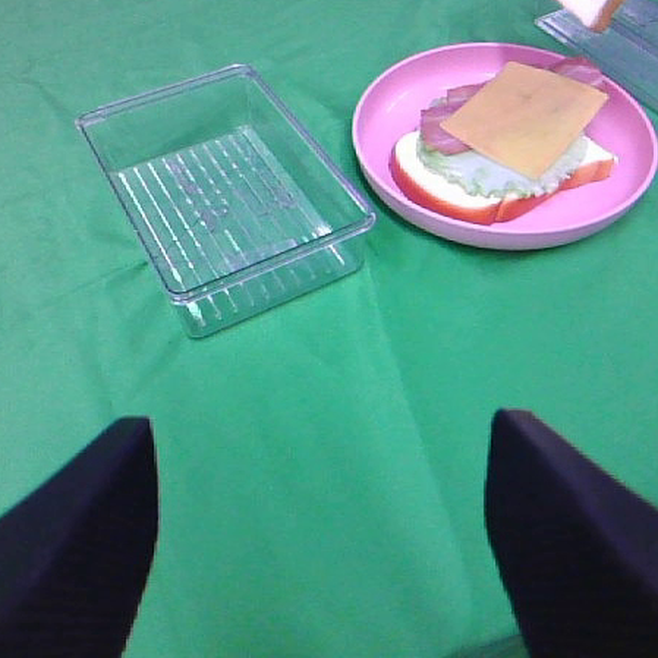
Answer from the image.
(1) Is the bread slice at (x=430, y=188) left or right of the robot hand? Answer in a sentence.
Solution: The lateral correction needed for the bread slice at (x=430, y=188) is to the right.
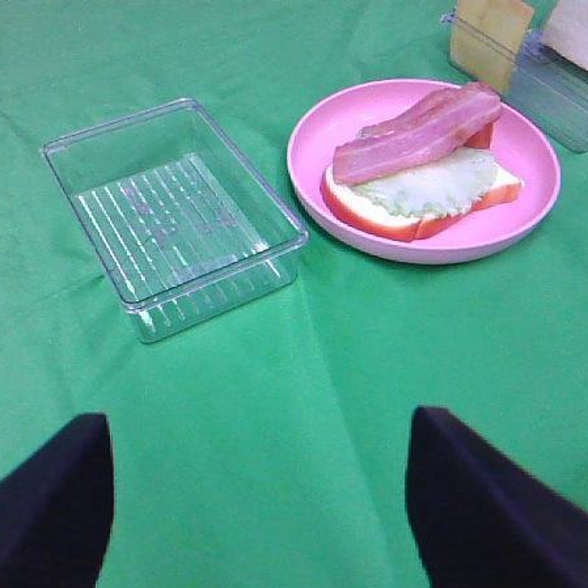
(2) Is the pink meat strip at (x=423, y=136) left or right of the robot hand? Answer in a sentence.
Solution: The lateral correction needed for the pink meat strip at (x=423, y=136) is to the right.
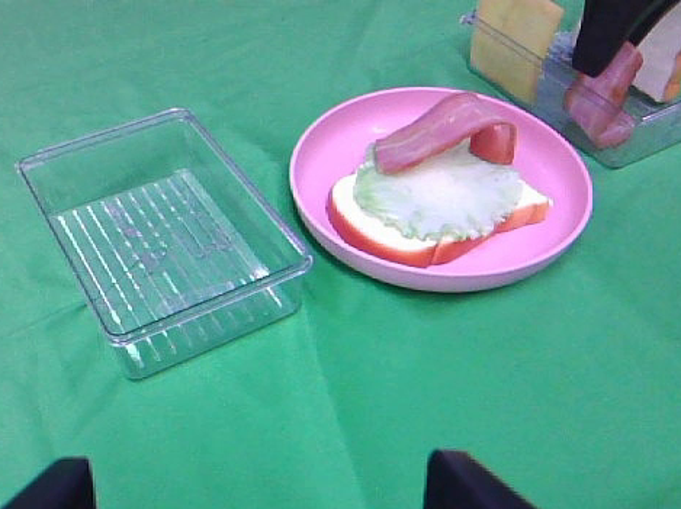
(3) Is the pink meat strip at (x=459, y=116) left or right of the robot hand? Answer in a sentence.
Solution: The lateral correction needed for the pink meat strip at (x=459, y=116) is to the right.
